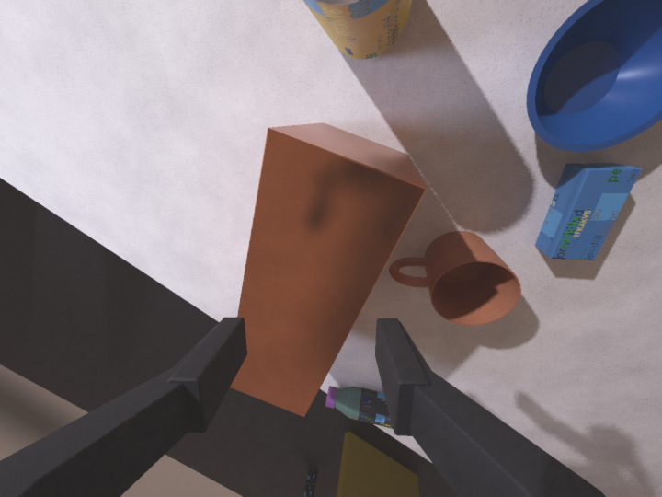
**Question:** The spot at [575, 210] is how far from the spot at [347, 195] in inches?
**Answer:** 8

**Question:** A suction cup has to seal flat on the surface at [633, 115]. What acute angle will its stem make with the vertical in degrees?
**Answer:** 60

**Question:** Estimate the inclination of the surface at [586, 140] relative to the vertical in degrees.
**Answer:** 26

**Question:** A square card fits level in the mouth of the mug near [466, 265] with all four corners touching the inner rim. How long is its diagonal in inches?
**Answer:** 3

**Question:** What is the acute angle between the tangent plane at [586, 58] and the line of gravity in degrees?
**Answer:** 90

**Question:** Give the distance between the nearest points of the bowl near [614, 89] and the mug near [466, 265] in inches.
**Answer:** 3

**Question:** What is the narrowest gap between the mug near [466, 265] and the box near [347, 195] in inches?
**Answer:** 1

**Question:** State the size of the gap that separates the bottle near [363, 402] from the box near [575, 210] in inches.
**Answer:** 11

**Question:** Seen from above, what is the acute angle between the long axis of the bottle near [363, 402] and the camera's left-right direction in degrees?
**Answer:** 4

